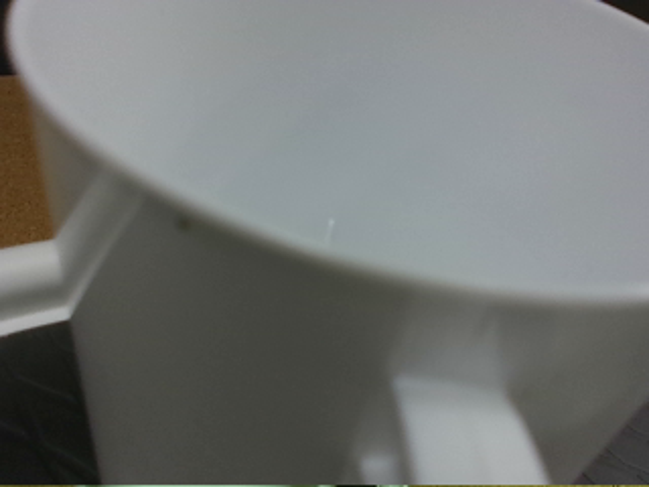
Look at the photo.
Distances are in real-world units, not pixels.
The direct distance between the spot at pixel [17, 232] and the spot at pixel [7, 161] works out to 94mm.
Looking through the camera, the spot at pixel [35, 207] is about 439mm away.
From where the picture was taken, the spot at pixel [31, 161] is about 485mm away.
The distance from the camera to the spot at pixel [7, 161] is 479mm.
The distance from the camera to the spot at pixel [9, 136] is 506mm.
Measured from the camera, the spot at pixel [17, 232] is 415mm away.
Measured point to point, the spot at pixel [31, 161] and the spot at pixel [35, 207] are 65mm apart.
